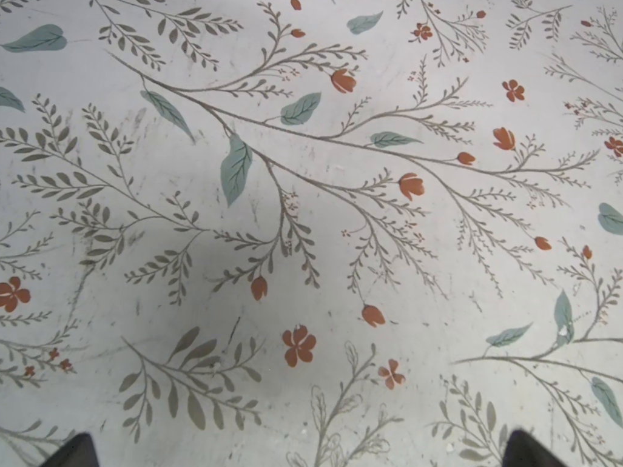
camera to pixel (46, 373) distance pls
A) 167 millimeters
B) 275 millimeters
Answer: A
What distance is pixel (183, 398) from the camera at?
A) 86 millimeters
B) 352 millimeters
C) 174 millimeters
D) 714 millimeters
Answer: C
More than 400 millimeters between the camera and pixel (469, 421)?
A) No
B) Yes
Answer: A
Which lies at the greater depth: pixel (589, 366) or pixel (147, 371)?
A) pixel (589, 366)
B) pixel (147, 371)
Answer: A
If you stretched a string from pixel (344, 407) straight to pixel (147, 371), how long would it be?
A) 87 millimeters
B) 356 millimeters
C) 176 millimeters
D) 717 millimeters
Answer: A
